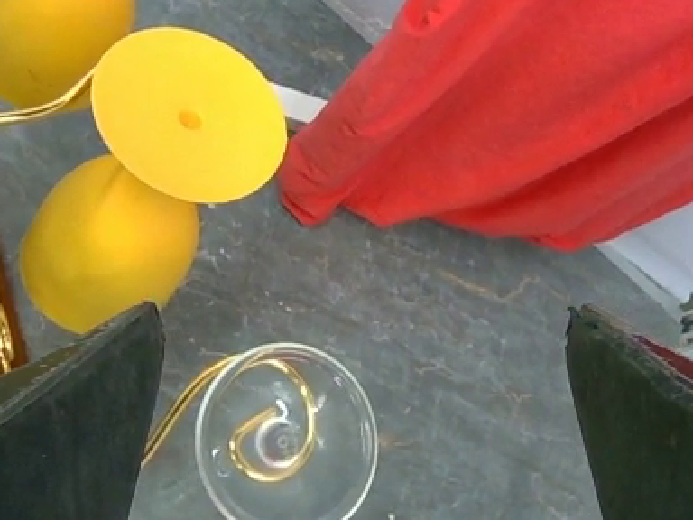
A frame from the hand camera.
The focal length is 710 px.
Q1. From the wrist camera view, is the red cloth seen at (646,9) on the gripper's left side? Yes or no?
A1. No

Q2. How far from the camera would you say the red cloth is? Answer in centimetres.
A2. 40.4 cm

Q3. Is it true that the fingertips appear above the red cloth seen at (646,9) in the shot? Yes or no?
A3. No

